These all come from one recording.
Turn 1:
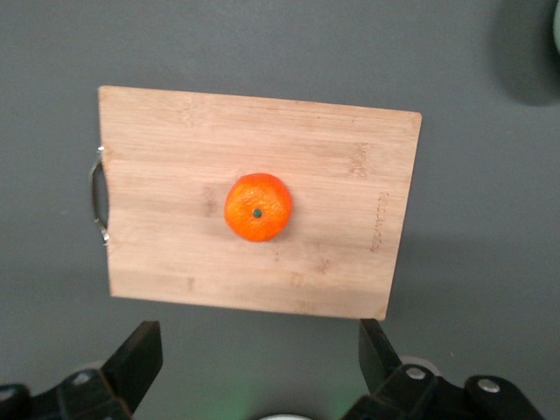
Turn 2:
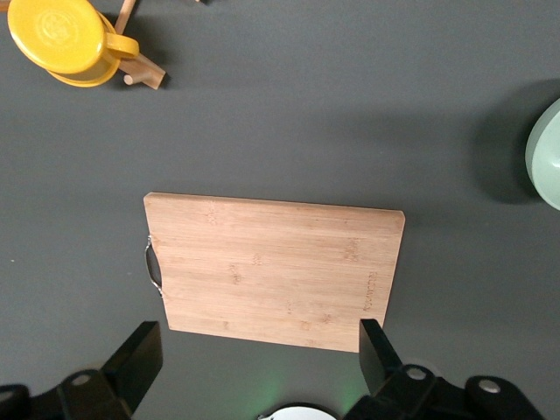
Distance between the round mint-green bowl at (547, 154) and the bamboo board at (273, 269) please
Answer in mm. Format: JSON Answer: {"answer_mm": 340}
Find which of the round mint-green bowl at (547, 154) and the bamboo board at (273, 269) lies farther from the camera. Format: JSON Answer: {"answer": "bamboo board"}
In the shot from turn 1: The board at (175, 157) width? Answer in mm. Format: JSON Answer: {"answer_mm": 325}
